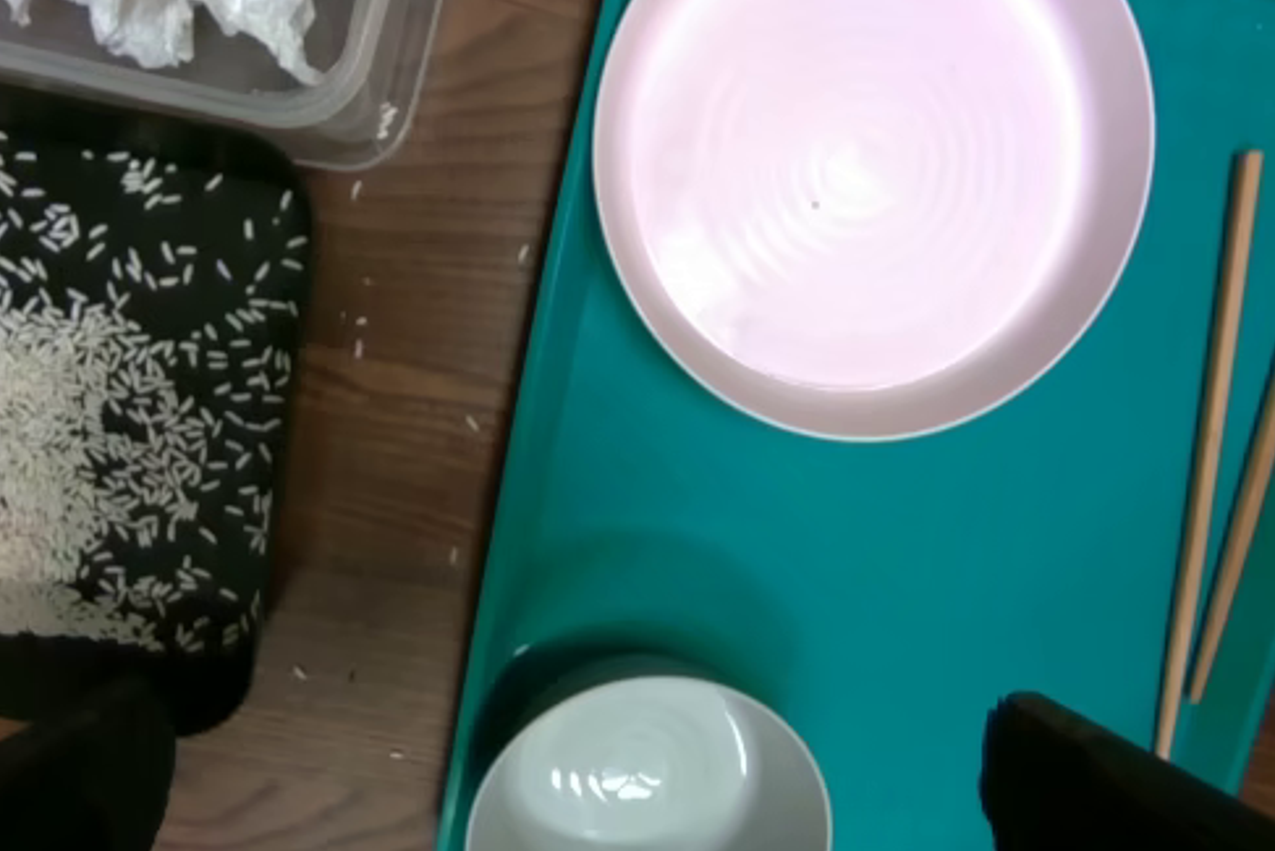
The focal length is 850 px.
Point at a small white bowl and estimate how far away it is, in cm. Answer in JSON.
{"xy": [650, 792], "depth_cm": 32.1}
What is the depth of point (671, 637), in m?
0.314
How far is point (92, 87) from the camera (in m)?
0.268
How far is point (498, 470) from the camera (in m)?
0.301
